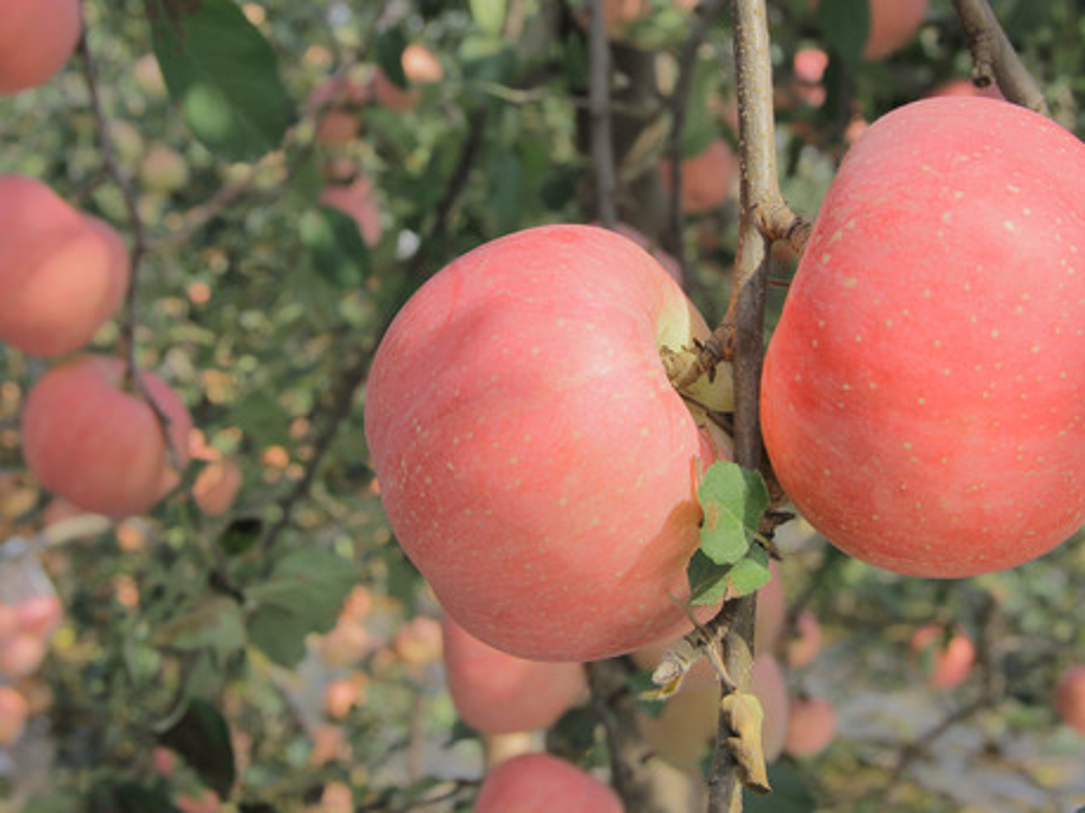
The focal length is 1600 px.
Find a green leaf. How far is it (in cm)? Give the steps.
Pixel: (299, 601)
Edge pixels: (261, 648), (336, 556)
Size in pixels = sqrt((336 - 261)**2 + (648 - 556)**2) = 119 px
Real size ~ 4.0 cm
Depth = focal length * real size / size in pixels = 1600 * 4.0 / 119 = 53.8 cm
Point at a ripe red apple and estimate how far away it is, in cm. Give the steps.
Pixel: (960, 343)
Edge pixels: (904, 570), (1017, 107)
Size in pixels = sqrt((1017 - 904)**2 + (570 - 107)**2) = 477 px
Real size ~ 8.9 cm
Depth = focal length * real size / size in pixels = 1600 * 8.9 / 477 = 29.9 cm
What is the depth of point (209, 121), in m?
0.503
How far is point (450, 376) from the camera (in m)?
0.318
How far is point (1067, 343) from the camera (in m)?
0.298
